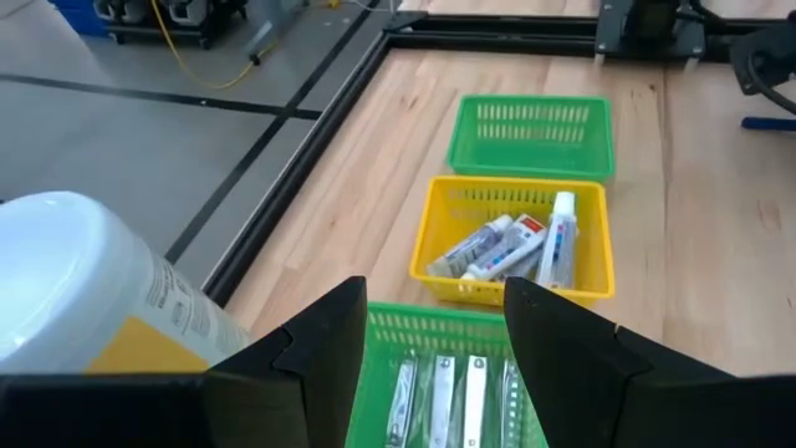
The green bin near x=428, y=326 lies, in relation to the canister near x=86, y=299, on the right side of it in the image.
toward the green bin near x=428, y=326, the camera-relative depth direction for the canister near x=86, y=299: farther
